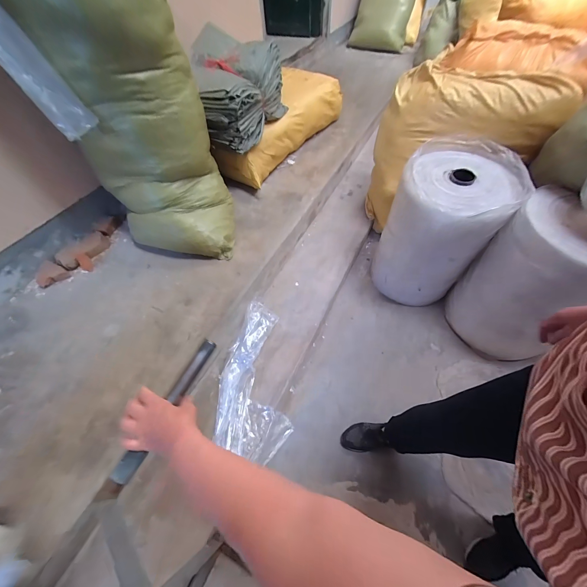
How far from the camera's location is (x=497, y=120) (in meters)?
1.027

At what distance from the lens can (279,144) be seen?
1.605 m

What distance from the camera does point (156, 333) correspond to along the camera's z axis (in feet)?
3.870

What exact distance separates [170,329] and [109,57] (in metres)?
1.016

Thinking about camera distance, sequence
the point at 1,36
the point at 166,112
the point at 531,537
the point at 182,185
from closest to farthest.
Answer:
the point at 531,537
the point at 1,36
the point at 166,112
the point at 182,185

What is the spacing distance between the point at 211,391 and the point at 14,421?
0.699 metres

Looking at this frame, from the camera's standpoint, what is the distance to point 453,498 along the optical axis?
93.5cm

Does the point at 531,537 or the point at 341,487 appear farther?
the point at 341,487

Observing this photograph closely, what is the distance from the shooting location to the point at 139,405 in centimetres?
44.1

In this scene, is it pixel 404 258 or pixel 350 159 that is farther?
pixel 350 159

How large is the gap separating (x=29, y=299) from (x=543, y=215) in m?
2.217

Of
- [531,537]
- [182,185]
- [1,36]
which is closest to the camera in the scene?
[531,537]

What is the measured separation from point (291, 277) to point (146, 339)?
0.774 metres

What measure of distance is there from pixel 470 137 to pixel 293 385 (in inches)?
52.07

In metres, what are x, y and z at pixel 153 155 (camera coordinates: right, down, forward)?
(-0.605, -0.594, 1.079)

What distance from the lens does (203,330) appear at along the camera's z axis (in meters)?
1.084

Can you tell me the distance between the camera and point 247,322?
1191 millimetres

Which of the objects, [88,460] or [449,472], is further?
[449,472]

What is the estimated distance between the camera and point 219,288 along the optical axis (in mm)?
1250

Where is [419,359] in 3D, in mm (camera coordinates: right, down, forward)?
(611, 320, 1214)

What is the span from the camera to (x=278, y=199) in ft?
5.257

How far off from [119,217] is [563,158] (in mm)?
2074

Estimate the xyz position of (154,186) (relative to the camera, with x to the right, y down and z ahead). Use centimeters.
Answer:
(-65.4, -50.3, 118.1)
